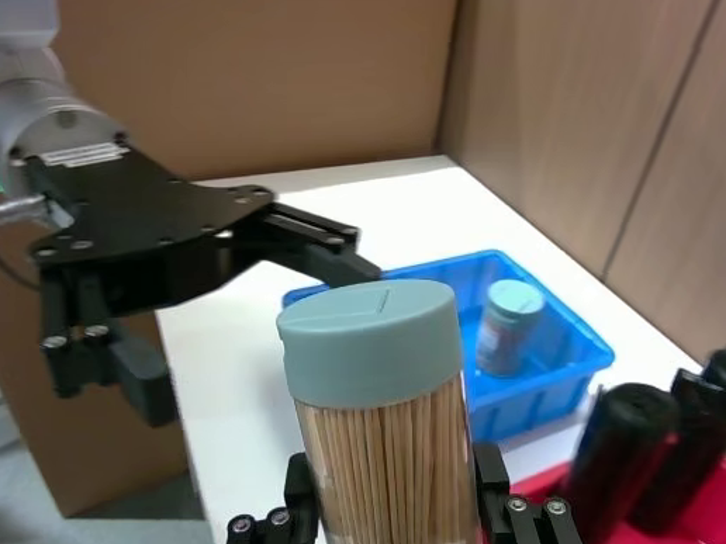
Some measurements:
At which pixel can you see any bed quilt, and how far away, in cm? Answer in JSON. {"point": null, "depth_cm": null}
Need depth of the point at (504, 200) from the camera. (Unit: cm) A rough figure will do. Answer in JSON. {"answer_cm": 81}
